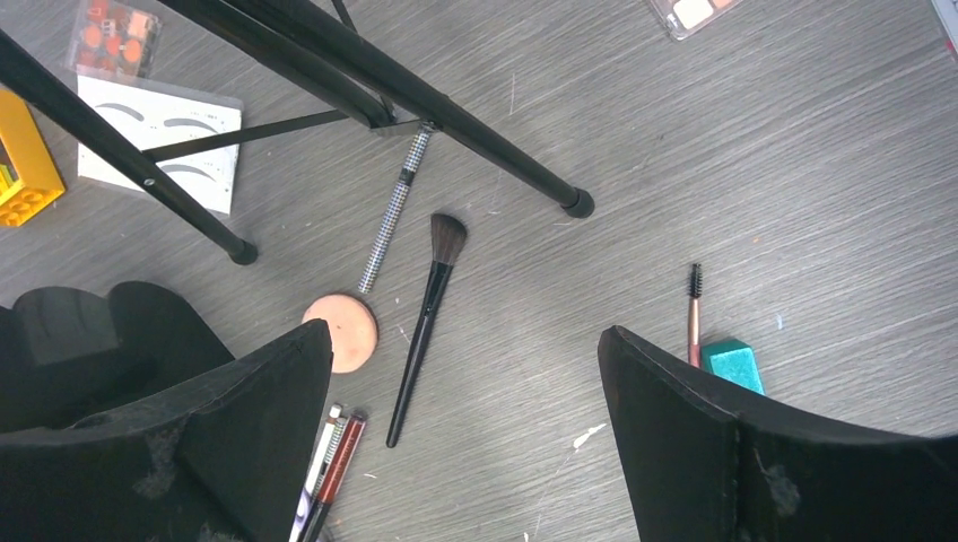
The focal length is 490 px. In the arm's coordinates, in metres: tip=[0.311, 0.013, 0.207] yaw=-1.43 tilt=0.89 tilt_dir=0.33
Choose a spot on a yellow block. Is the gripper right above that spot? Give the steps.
Yellow block: at (31, 183)
Where the gripper would land: (532, 302)
Offset right in the image ≈ -0.407 m
Offset up in the image ≈ 0.095 m
Image right, in the arm's axes = (cos(yaw), sin(yaw)) = (cos(-1.43), sin(-1.43)) = (0.140, -0.990)
Image up, in the arm's axes = (-sin(yaw), cos(yaw)) = (0.990, 0.140)
Move = offset right × image right + offset up × image up = -0.407 × (0.140, -0.990) + 0.095 × (0.990, 0.140) = (0.037, 0.416) m
New position = tip + move = (0.311, 0.013) + (0.037, 0.416) = (0.348, 0.429) m
Distance to move = √(0.037² + 0.416²) = 0.418 m
Lined up (within 0.02 m)? 0.418 ≥ 0.02, so no
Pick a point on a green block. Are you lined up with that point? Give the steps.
Green block: at (730, 364)
Where the gripper would land: (532, 302)
Offset right in the image ≈ 0.121 m
Offset up in the image ≈ -0.034 m
Image right, in the arm's axes = (cos(yaw), sin(yaw)) = (cos(-1.43), sin(-1.43)) = (0.140, -0.990)
Image up, in the arm's axes = (-sin(yaw), cos(yaw)) = (0.990, 0.140)
Move = offset right × image right + offset up × image up = 0.121 × (0.140, -0.990) + (-0.034) × (0.990, 0.140) = (-0.017, -0.125) m
New position = tip + move = (0.311, 0.013) + (-0.017, -0.125) = (0.294, -0.112) m
Distance to move = √((-0.017)² + (-0.125)²) = 0.126 m
Lined up (within 0.02 m)? 0.126 ≥ 0.02, so no
